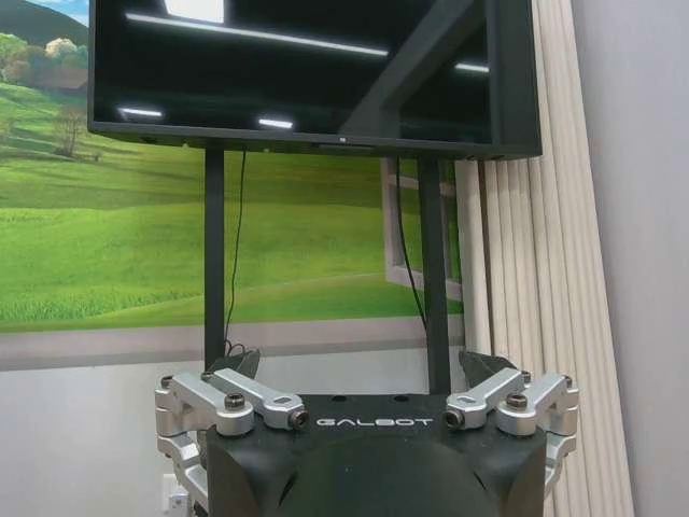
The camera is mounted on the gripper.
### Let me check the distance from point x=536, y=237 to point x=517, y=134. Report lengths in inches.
10.3 inches

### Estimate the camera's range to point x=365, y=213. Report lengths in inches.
43.8 inches

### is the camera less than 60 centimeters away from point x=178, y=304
no

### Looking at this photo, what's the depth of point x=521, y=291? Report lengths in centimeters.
102.1 centimeters

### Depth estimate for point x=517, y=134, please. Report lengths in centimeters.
95.5 centimeters

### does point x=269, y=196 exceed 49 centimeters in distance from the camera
yes

